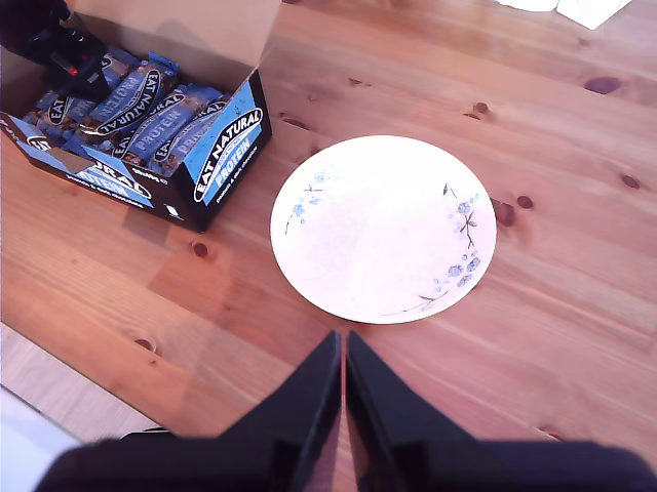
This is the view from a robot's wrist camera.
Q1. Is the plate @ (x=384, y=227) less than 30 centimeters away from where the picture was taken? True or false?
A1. False.

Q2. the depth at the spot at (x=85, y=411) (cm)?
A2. 102.5 centimeters.

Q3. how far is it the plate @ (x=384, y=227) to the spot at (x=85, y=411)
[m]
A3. 0.921 meters.

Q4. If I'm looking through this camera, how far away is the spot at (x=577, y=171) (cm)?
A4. 46.2 centimeters.

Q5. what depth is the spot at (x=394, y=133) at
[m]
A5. 0.501 meters.

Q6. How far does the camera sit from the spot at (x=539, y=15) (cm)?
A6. 58.8 centimeters.

